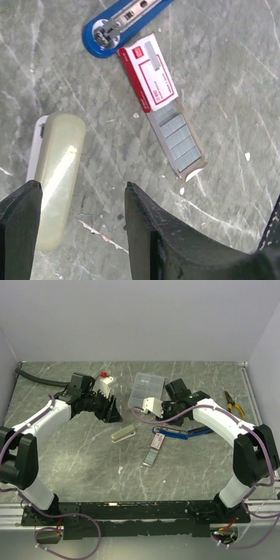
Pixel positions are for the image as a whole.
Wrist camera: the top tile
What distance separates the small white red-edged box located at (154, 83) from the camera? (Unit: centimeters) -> ~31.0 cm.
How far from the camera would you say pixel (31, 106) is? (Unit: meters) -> ~0.263 m.
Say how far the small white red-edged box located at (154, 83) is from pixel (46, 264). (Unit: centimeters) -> ~19.2 cm.
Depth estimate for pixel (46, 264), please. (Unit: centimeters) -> ~25.9 cm.
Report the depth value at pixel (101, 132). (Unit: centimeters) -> ~29.7 cm.
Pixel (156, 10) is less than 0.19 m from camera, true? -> No.
